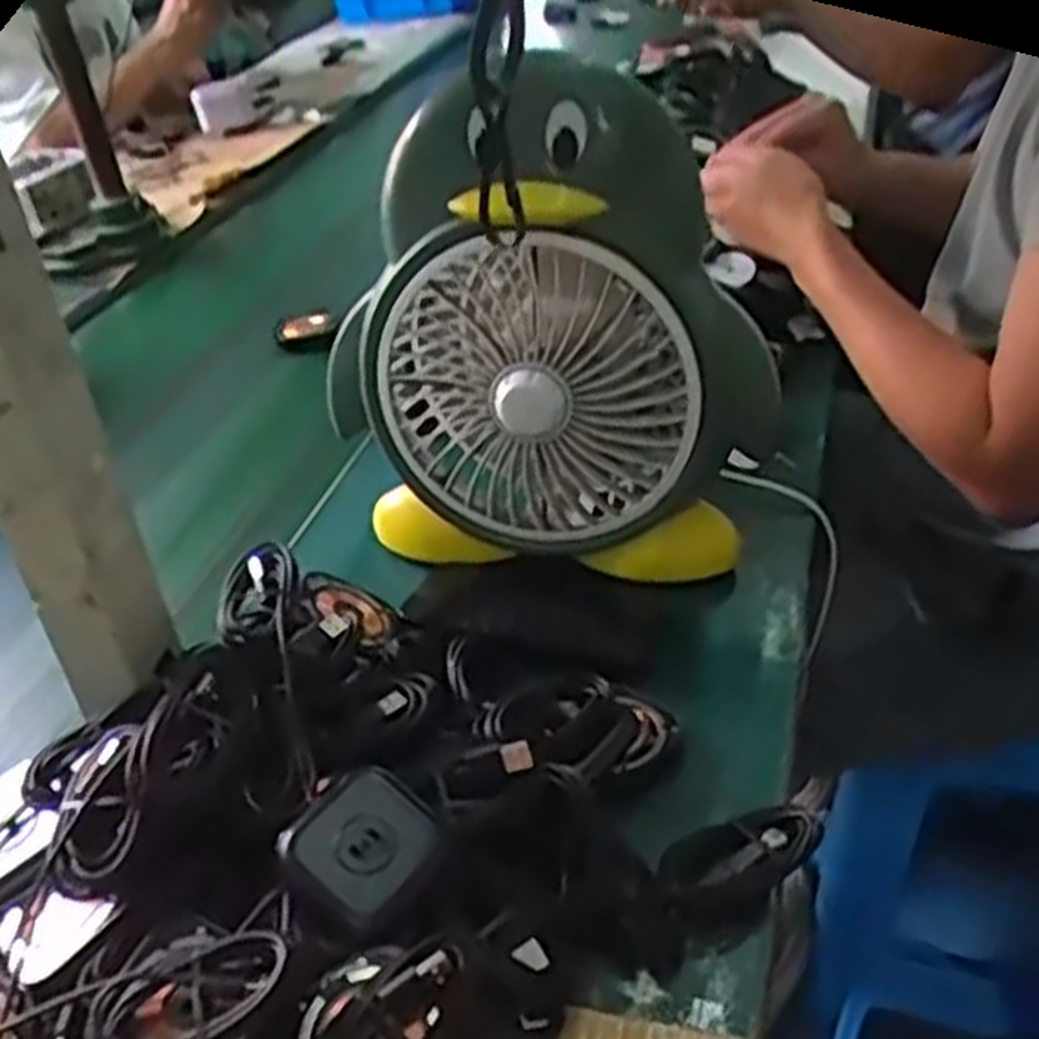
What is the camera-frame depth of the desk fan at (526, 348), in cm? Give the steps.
Opposite edges: (553, 50), (553, 553)
Actual size parallel to the image plane ≈ 29.3 cm
Apparent size = 553 − 50 = 503 px
Focal length ≈ 1100 px
Distance from the camera = focal length × actual size ÷ apparent size = 1100 × 29.3 ÷ 503 = 64.1 cm
